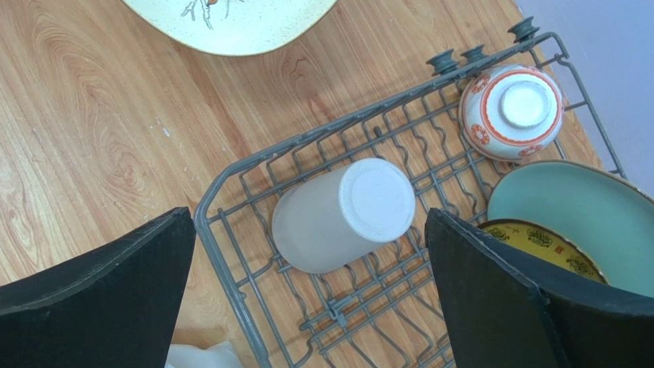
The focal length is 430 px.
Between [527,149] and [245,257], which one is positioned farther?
[527,149]

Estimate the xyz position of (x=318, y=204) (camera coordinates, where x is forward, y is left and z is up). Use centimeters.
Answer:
(31.9, 0.6, -1.5)

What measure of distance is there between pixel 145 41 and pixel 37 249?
20.3 cm

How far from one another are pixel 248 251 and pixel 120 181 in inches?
5.06

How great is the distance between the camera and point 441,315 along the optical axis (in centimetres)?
46.6

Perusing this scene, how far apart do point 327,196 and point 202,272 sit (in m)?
0.15

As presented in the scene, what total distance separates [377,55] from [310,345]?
314 millimetres

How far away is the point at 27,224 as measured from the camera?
1.103 ft

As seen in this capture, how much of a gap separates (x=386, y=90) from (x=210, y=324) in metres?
0.30

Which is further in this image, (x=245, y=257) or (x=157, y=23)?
(x=245, y=257)

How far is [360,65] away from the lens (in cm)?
47.7

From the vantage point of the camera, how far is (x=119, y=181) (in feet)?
1.20

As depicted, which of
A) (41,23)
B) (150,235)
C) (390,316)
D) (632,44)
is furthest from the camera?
(632,44)

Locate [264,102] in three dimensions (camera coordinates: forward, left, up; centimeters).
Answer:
(42.8, 6.3, 8.2)

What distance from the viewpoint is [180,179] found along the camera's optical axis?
387 mm

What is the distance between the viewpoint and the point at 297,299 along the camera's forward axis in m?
0.41

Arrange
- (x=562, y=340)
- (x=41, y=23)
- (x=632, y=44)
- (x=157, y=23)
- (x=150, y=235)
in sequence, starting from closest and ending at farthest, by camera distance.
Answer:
(x=562, y=340), (x=150, y=235), (x=157, y=23), (x=41, y=23), (x=632, y=44)

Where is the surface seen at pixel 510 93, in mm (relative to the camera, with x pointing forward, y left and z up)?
(449, -190, 94)

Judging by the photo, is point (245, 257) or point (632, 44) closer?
point (245, 257)

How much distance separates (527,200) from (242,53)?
31.4 cm

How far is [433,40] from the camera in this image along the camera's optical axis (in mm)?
521

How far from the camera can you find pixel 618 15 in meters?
0.50

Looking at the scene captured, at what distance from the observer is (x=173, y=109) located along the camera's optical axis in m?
0.39
